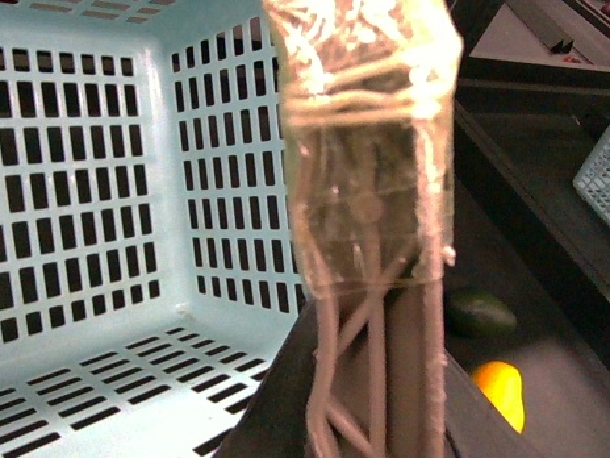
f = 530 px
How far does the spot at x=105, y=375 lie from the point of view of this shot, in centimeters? 30.6 cm
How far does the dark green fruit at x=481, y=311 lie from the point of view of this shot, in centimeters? 68.3 cm
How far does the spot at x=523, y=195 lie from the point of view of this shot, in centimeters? 85.8 cm
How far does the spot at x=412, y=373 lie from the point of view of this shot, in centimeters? 6.6 cm
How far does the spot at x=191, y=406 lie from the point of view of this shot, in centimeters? 27.8 cm
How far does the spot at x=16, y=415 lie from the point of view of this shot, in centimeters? 27.2 cm
